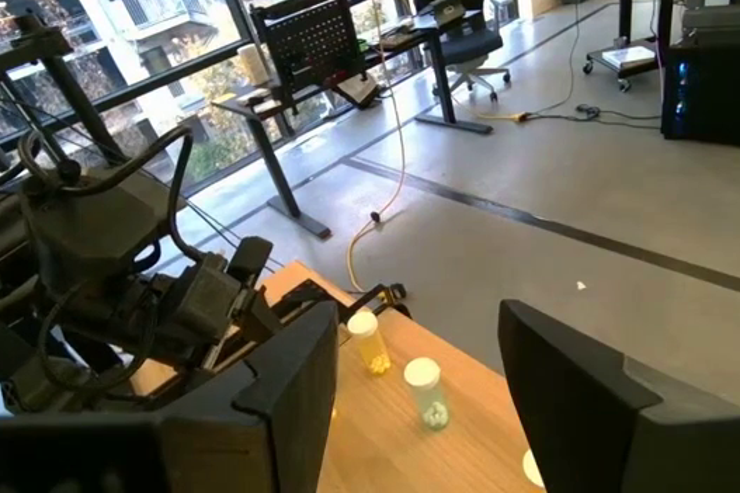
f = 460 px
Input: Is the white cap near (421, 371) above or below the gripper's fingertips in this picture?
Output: The white cap near (421, 371) appears below the gripper's fingertips in the picture.
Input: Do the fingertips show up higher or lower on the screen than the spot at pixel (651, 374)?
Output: In the image, the fingertips appear higher than the spot at pixel (651, 374).
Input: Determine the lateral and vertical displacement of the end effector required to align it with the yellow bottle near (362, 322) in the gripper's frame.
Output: Relative to where the gripper currently aims, the yellow bottle near (362, 322) lies 2.9cm left and 15.7cm down.
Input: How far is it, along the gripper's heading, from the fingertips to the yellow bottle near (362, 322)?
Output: Along the tool axis, the yellow bottle near (362, 322) sits beyond the tool tip by 26.1cm.
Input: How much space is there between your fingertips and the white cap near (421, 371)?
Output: The separation between the fingertips and the white cap near (421, 371) measures 25.1cm.
